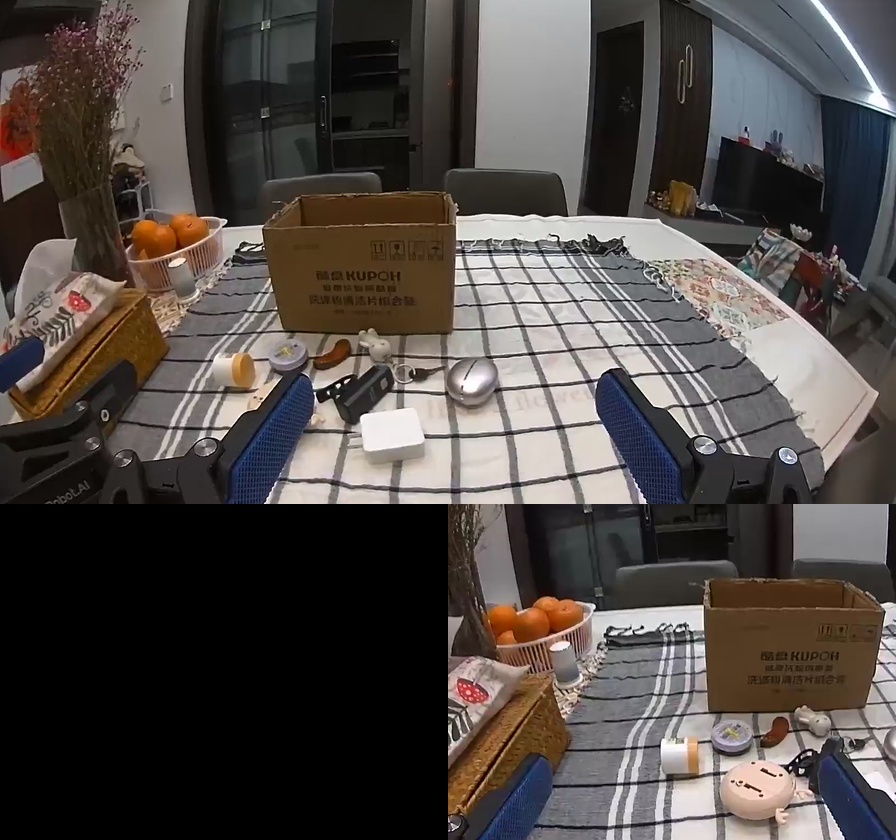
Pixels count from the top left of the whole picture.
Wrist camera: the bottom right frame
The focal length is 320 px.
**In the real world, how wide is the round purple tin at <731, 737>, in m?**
approximately 0.049m

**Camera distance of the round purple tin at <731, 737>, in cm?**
approximately 36.9cm

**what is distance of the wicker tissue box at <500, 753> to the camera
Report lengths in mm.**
approximately 257mm

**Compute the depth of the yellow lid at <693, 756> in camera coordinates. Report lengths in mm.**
approximately 328mm

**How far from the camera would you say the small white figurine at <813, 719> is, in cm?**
approximately 37.6cm

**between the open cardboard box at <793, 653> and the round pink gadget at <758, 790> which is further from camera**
the open cardboard box

